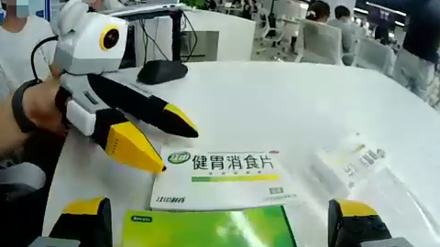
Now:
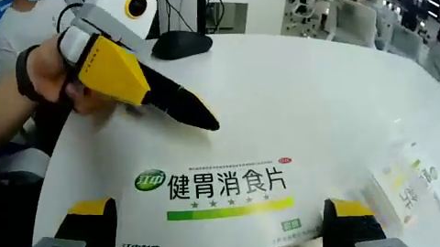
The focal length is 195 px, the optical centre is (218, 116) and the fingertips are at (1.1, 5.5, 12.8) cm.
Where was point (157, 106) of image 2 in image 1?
[145, 121]
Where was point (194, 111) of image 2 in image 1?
[178, 123]
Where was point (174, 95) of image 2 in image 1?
[161, 111]
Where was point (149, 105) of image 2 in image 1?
[138, 121]
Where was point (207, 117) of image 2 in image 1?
[188, 128]
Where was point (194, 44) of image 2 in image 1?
[173, 71]
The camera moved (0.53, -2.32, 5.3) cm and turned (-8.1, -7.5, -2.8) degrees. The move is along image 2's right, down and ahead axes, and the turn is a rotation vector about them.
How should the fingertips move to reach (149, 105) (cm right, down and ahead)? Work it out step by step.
In image 1: (138, 121)
Lens distortion: too large to triangulate
Depth ≈ 21.0 cm
Right of the camera ≈ -7.8 cm
Down from the camera ≈ -1.2 cm
From the fingertips = (right, down, depth) - fingertips = (-7.8, -1.2, 21.0) - (1.1, 5.5, 12.8) = (-8.9, -6.7, 8.2) cm
Between the fingers? no
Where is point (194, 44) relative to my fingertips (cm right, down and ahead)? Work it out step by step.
In image 1: (173, 71)
Lens distortion: small
With the camera's turn undone = (173, 71) rotated by (8.1, 7.5, 2.8) degrees = (201, 40)
Disparity in x = 201 - 194 = 7 px, too small to triangulate
Depth ≈ 29.8 cm
Right of the camera ≈ -3.8 cm
Down from the camera ≈ -11.7 cm
From the fingertips = (right, down, depth) - fingertips = (-3.8, -11.7, 29.8) - (1.1, 5.5, 12.8) = (-4.9, -17.2, 17.0) cm
Between the fingers? no
